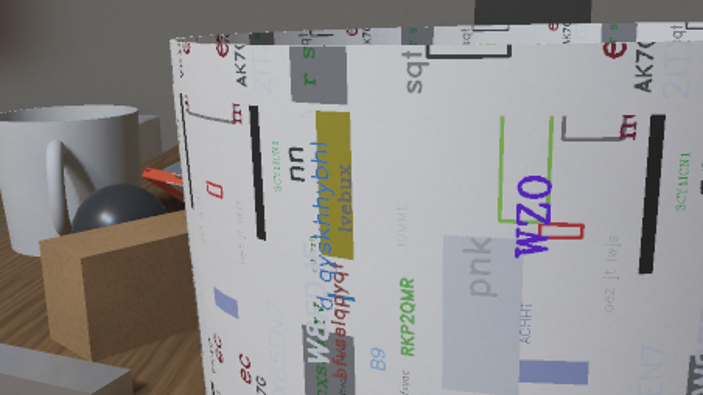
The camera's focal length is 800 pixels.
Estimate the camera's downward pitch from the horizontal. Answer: 13 deg
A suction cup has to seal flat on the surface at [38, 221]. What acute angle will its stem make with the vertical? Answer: 86 deg
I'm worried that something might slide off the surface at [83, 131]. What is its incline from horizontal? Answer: 88 deg
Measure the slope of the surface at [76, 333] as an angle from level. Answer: 90 deg
